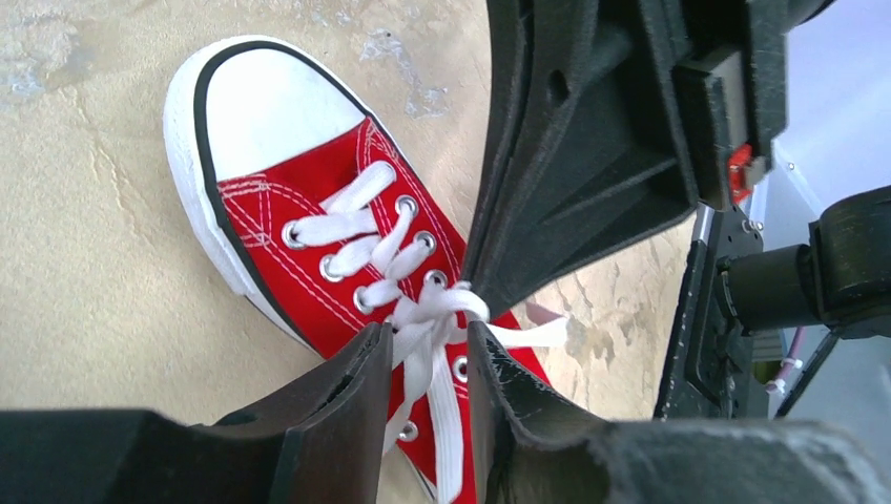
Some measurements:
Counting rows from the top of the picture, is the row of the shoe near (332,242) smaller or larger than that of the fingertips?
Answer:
smaller
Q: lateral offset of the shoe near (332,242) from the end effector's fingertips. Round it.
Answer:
left: 0.03 m
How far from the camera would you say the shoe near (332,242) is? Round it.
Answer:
0.16 m
